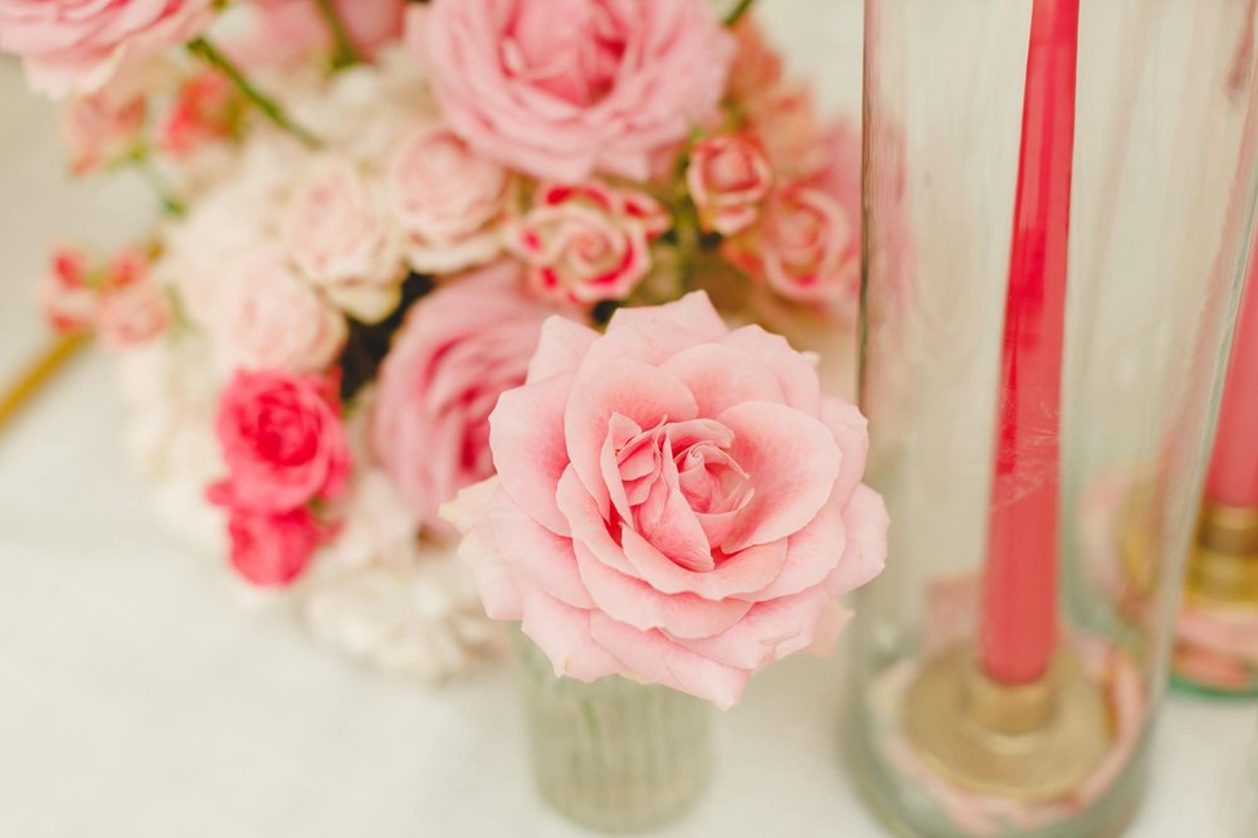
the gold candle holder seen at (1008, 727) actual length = 0.06 m
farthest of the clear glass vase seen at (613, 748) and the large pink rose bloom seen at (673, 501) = the clear glass vase
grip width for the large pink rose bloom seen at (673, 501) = 0.09 m
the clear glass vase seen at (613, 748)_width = 0.04 m
